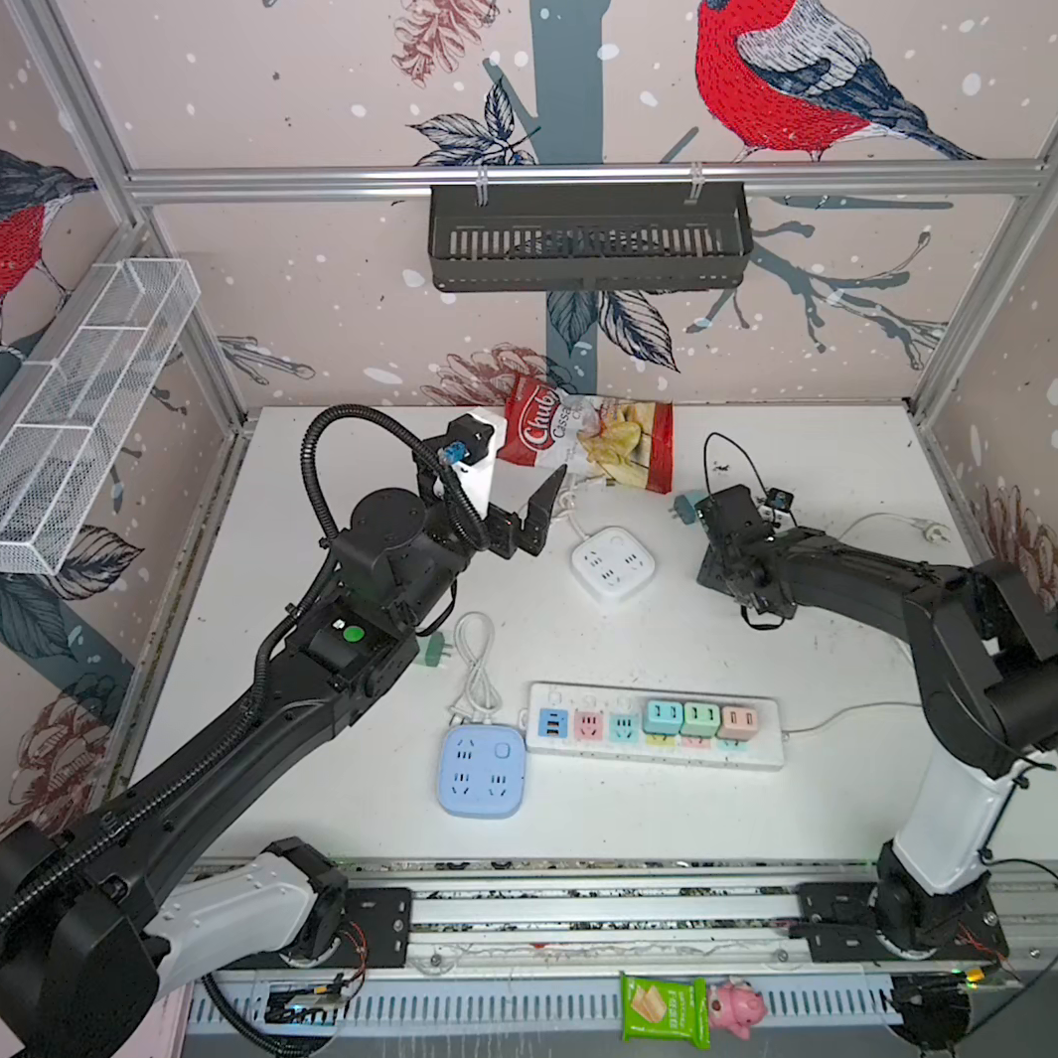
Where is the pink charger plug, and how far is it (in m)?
(739, 722), 0.818 m
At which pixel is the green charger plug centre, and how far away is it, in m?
(700, 720), 0.820 m
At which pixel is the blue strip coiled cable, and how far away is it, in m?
(482, 695), 0.903 m
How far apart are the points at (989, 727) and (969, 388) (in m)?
0.85
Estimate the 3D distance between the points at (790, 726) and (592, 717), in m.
0.24
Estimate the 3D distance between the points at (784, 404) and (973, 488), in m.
0.32
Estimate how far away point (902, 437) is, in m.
1.19
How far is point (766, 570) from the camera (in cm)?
72.1
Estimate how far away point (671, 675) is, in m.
0.93
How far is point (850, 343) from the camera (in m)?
1.18
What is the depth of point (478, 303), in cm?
112.4
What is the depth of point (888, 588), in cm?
57.2
